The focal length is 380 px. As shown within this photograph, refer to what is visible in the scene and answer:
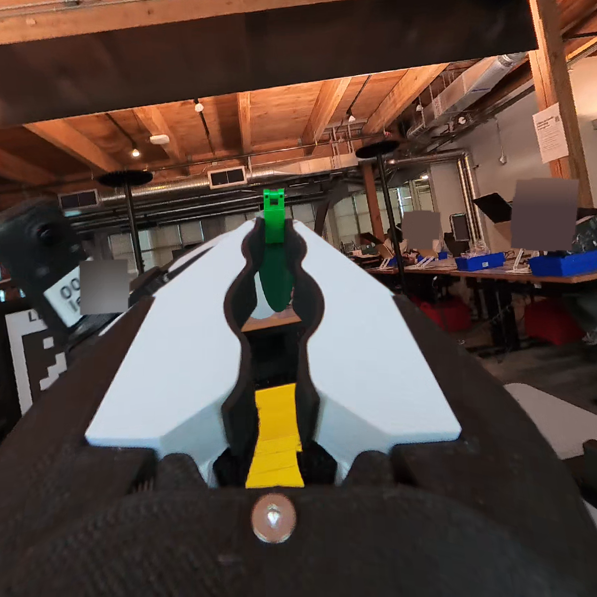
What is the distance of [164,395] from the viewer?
72 millimetres

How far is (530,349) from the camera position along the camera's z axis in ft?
10.468

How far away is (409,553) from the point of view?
52 mm

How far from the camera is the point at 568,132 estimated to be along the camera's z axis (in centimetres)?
302.5

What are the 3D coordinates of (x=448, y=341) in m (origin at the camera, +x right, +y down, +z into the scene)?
(0.032, 0.008, 0.085)

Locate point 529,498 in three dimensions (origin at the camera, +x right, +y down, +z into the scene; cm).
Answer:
(3.4, 2.8, 6.2)

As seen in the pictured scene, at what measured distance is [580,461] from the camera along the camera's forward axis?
57.9 centimetres

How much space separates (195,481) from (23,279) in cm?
22.0

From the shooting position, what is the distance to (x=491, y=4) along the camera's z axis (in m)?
2.845

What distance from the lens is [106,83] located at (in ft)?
8.518

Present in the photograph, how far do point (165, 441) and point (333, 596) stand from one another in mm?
33

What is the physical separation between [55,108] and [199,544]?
3.450 meters

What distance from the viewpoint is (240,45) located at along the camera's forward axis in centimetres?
266.8

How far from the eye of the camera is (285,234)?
128mm

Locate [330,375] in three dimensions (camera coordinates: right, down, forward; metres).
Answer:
(0.006, 0.014, 0.077)
